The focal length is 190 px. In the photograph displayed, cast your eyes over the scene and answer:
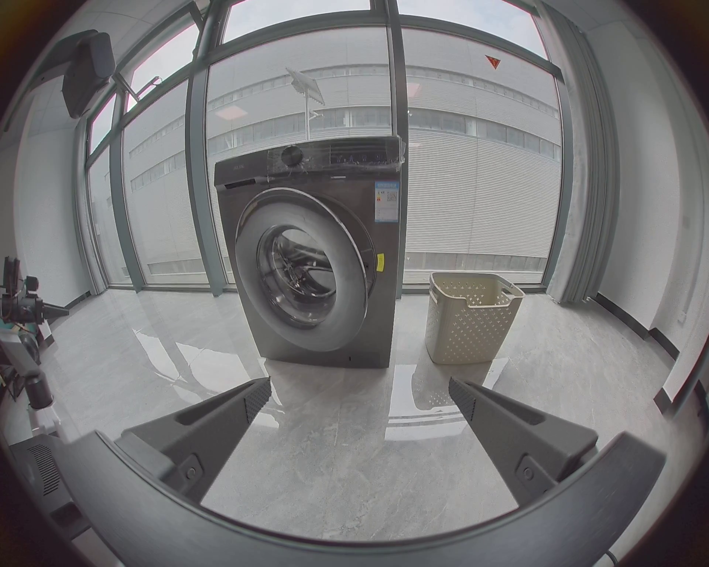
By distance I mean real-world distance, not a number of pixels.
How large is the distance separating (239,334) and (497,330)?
1309 mm

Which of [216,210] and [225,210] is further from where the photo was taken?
[216,210]

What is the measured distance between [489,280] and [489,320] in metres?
0.28

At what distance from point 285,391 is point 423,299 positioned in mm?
1057

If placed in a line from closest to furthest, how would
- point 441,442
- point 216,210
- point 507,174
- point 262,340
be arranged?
1. point 441,442
2. point 262,340
3. point 507,174
4. point 216,210

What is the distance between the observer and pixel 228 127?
99.6cm

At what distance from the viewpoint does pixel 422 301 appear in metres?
1.30

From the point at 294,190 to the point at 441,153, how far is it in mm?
1048

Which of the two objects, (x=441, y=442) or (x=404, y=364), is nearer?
(x=441, y=442)

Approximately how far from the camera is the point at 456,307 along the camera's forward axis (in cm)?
63.7

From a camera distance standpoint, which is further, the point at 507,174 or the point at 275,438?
the point at 507,174

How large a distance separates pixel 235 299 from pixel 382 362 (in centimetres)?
124.0

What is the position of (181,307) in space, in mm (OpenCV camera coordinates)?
(-1446, 203, 1245)

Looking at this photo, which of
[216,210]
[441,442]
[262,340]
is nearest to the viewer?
[441,442]

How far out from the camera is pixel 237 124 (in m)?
0.99

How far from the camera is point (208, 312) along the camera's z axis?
1.19 m

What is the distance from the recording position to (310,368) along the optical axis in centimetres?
78.5

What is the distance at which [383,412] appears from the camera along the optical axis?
593 millimetres

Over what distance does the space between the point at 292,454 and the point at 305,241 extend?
67.4cm

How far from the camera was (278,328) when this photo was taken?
70.1 cm

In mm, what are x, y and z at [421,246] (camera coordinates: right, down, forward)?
(461, -261, 1292)

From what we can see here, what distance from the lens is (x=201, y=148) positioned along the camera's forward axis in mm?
1015

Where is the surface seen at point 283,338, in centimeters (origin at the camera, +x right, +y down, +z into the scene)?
(-29.7, 22.8, 74.0)
